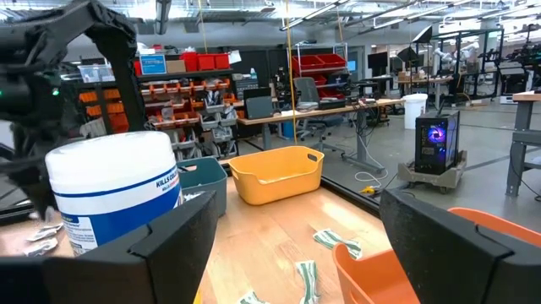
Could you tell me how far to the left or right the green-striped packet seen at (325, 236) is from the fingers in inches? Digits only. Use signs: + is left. -3.0
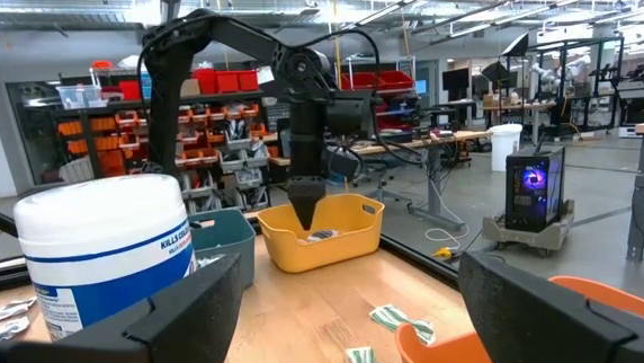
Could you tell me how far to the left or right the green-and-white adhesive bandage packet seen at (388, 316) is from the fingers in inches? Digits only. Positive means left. -3.1
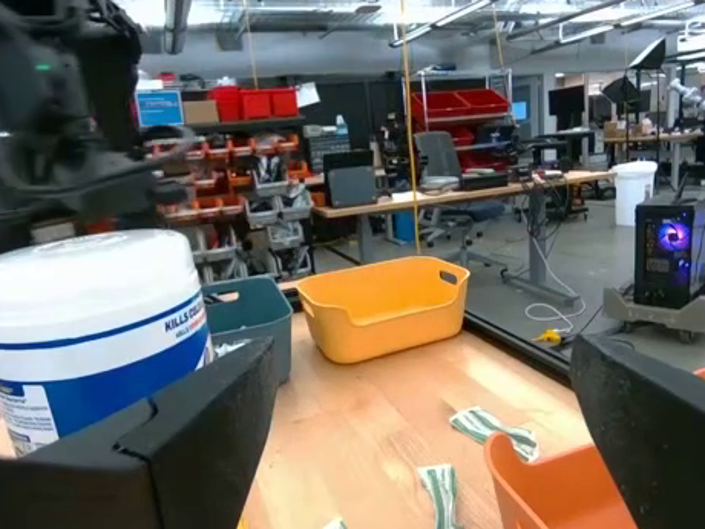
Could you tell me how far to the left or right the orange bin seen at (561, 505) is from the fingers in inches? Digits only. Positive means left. -4.2
